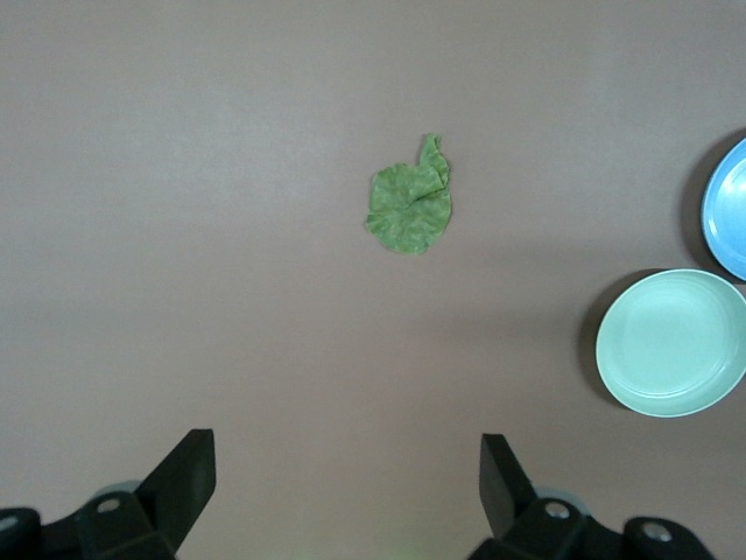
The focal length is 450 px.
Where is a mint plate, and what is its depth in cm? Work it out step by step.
Position in the image: (674, 343)
Endpoints: (670, 270), (670, 417)
Apparent span = 417 - 270 = 147 px
True span: about 19.7 cm
Depth = focal length * true span / apparent span = 450 * 19.7 / 147 = 60.3 cm
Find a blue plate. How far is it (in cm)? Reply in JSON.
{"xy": [729, 211], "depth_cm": 56.0}
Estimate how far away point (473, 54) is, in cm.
54.2
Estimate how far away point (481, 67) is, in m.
0.544
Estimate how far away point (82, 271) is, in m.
0.608
